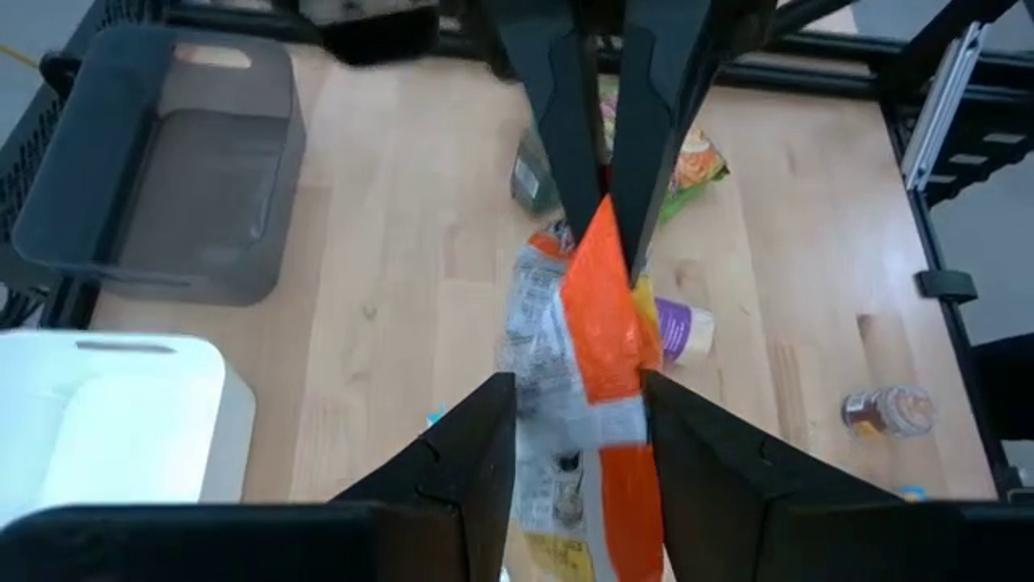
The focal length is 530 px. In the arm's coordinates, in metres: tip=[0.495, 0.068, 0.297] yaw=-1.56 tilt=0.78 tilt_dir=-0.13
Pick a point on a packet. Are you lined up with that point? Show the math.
Packet: at (606, 324)
Going straight down, the gripper lands at: (569, 388)
Offset right in the image ≈ 0.005 m
Offset up in the image ≈ 0.011 m
Image right, in the arm's axes = (cos(yaw), sin(yaw)) = (cos(-1.56), sin(-1.56)) = (0.011, -1.000)
Image up, in the arm's axes = (-sin(yaw), cos(yaw)) = (1.000, 0.011)
Move = offset right × image right + offset up × image up = 0.005 × (0.011, -1.000) + 0.011 × (1.000, 0.011) = (0.011, -0.005) m
Goal = tip + move = (0.495, 0.068) + (0.011, -0.005) = (0.506, 0.063) m
Distance to move = √(0.011² + (-0.005)²) = 0.012 m
Lined up (within 0.02 m)? 0.012 < 0.02, so yes
